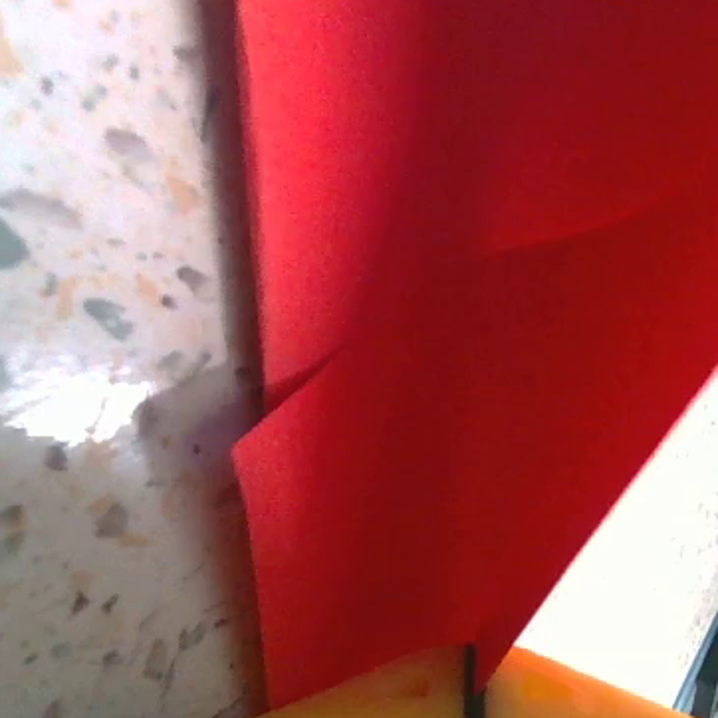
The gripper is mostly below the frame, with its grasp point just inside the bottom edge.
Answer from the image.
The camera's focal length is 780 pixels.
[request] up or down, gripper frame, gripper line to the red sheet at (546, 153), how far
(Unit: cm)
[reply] Roughly 6.0 cm up.
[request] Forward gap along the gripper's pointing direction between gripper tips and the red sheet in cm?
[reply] Approx. 1.3 cm.
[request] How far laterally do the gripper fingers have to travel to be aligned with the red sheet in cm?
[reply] Probably 0.7 cm right.
